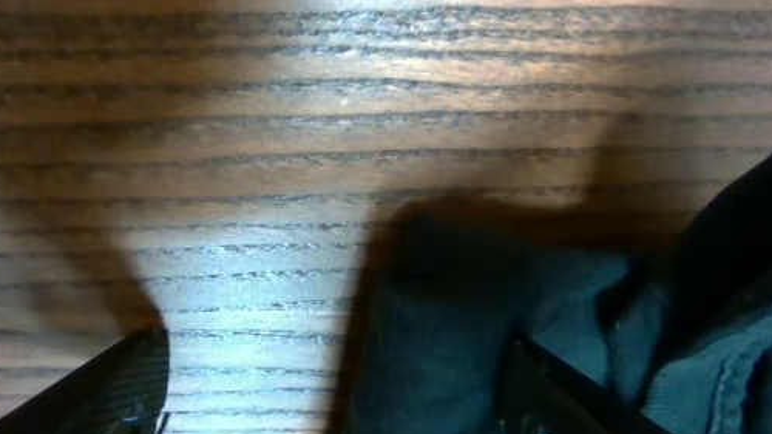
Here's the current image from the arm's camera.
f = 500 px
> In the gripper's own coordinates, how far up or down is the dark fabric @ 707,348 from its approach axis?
That's 6 mm up, gripper frame.
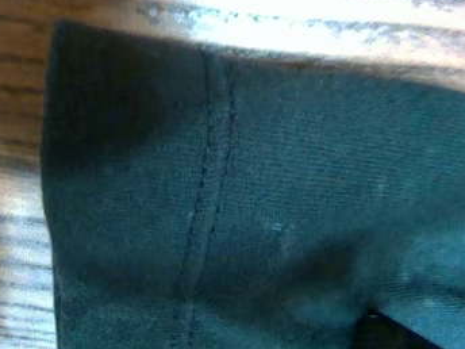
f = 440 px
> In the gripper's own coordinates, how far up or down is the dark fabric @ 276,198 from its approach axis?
That's 31 mm up, gripper frame.
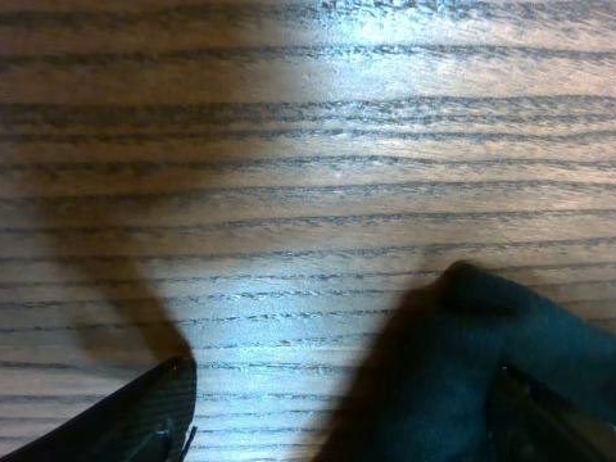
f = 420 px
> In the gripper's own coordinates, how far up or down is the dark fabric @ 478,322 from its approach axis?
That's 8 mm up, gripper frame.
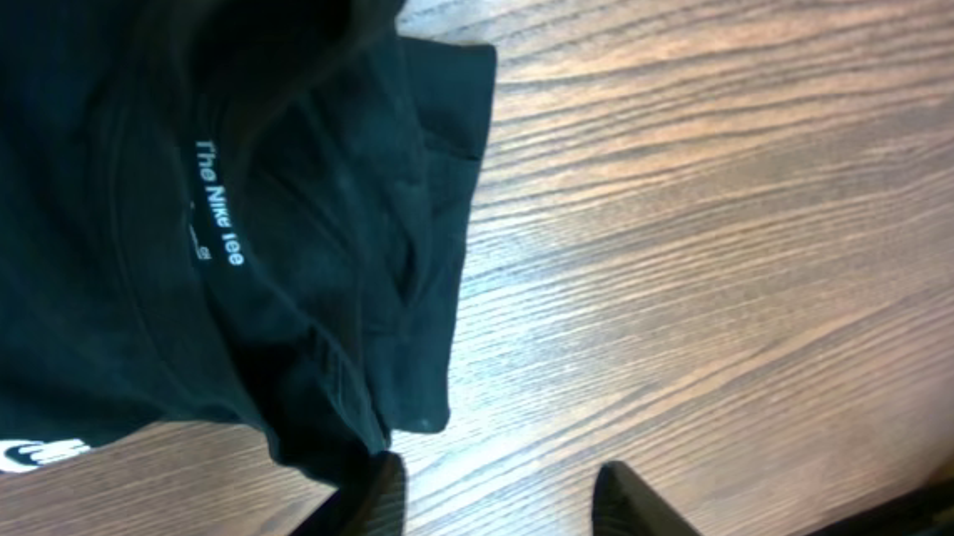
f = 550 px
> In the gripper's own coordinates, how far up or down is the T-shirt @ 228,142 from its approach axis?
That's 42 mm up, gripper frame.
